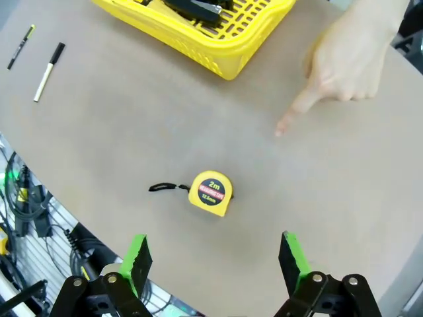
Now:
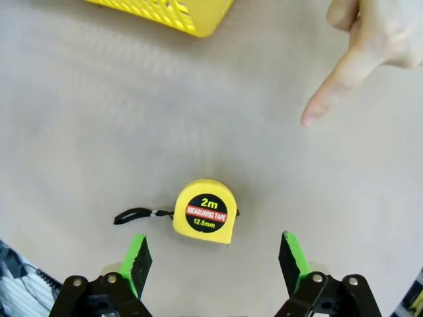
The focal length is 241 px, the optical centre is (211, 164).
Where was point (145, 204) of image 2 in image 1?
[171, 180]
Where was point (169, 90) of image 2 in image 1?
[202, 110]
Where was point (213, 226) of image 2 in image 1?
[214, 201]
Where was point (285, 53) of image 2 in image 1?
[282, 96]
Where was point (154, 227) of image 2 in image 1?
[176, 197]
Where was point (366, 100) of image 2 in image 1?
[339, 135]
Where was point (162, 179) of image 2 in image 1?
[187, 166]
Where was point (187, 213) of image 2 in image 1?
[199, 189]
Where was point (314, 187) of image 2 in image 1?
[290, 190]
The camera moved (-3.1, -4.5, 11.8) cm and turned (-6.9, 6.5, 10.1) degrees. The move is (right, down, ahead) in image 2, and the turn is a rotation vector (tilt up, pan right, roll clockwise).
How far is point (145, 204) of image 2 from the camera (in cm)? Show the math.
Match in image 1: (171, 180)
Lens distortion: small
Corrected for the turn = (171, 180) rotated by (6.9, -6.5, -10.1) degrees = (143, 160)
Parallax in y = 160 - 204 = -44 px
Pixels from centre = 160 - 164 = -4 px
Depth = (focal length · move down - pixels from centre · move ahead) / parallax = (241 · (-4.5) - (-4) · 11.8) / (-44) = (-1084.5 - (-47.2)) / (-44) = -1037.3 / (-44) = 23.6 cm
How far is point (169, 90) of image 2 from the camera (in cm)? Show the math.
Match in image 1: (202, 110)
Lens distortion: small
Corrected for the turn = (202, 110) rotated by (6.9, -6.5, -10.1) degrees = (161, 83)
Parallax in x = 161 - 169 = -8 px, too small to triangulate
Estimated depth ≈ 22.5 cm
